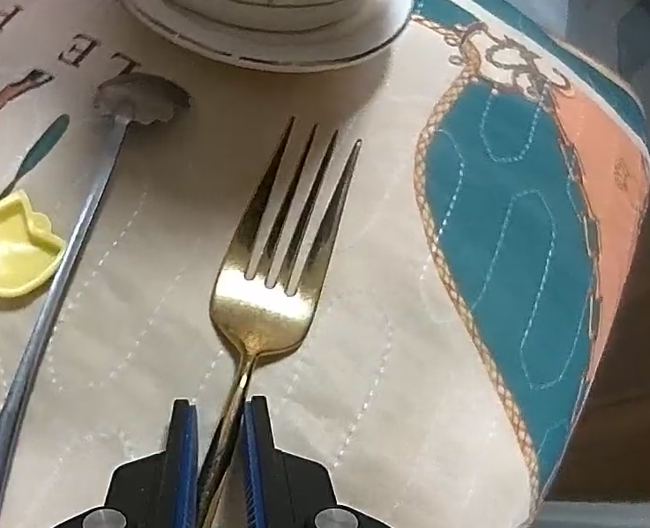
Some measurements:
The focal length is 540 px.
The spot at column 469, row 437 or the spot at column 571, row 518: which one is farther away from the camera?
the spot at column 571, row 518
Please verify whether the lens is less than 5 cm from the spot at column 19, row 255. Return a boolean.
false
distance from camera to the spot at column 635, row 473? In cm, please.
35.2 cm
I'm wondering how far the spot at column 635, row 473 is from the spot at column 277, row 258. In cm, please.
37.2 cm
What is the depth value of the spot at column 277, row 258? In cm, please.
14.2 cm
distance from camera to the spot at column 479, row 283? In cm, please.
15.8 cm
